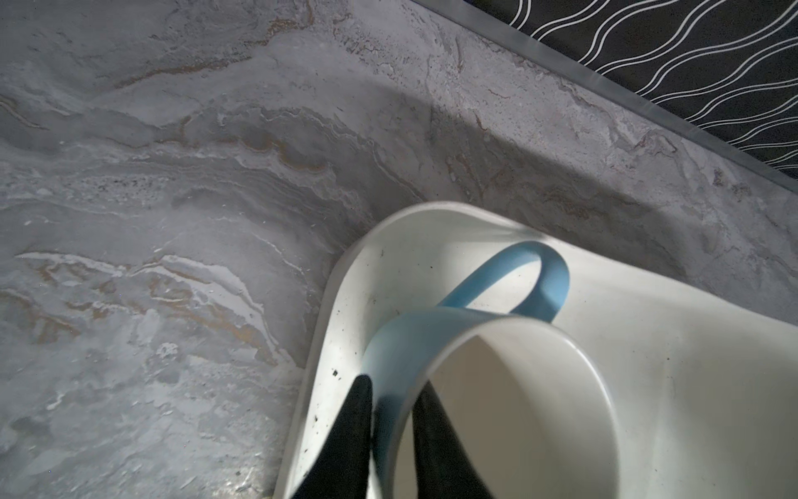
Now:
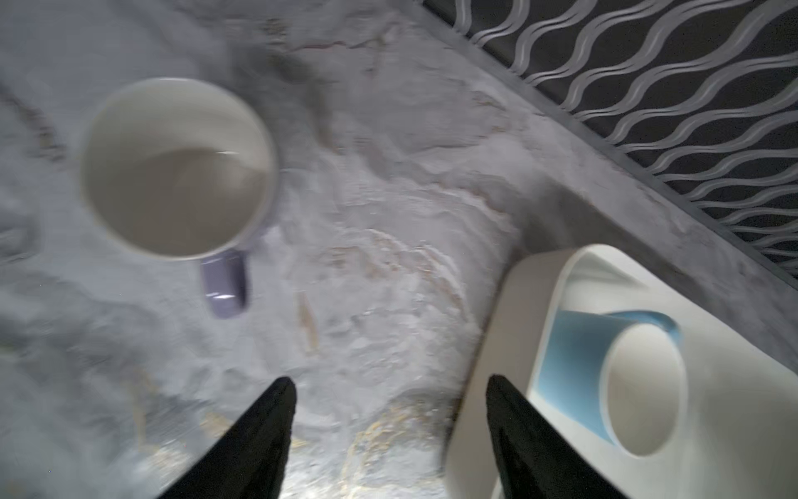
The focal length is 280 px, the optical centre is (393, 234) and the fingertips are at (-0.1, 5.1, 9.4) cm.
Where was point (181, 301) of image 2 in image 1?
out of view
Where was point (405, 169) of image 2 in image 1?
[91, 126]
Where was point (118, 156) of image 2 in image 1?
out of view
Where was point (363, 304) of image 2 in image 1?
[38, 391]
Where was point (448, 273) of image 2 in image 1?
[223, 294]
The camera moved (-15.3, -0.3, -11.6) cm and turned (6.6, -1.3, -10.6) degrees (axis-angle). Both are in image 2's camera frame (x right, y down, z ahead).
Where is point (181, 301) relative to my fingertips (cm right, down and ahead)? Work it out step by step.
Match in image 1: out of view, so can't triangulate
Depth by eye ≈ 20.8 cm
Right of the camera ≈ -15.8 cm
Down from the camera ≈ 4.7 cm
Offset = (right, down, depth) − fingertips = (-15.8, 4.7, 20.8) − (-0.1, 5.1, 9.4) = (-15.7, -0.4, 11.4) cm
If I closed now, would that point be between the fingertips? no
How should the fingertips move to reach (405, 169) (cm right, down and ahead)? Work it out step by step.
Match in image 1: (91, 126)
Lens distortion: small
Corrected for the turn = (91, 126) rotated by (-6.6, 1.3, 10.6) degrees = (138, 115)
Shift in x = 138 − 405 = -267 px
Pixels from centre = 138 − 393 = -255 px
Depth = (focal length × move right − pixels from centre × move ahead) / shift = (280 × (-15.3) − (-255) × (-11.6)) / (-267) = (-4284 − 2958) / (-267) = -7242 / (-267) = 27.1 cm
Right of the camera ≈ 1.2 cm
Down from the camera ≈ -5.8 cm
Offset = (right, down, depth) − fingertips = (1.2, -5.8, 27.1) − (-0.1, 5.1, 9.4) = (1.3, -10.9, 17.7) cm
If I closed now, would that point be between the fingertips? no
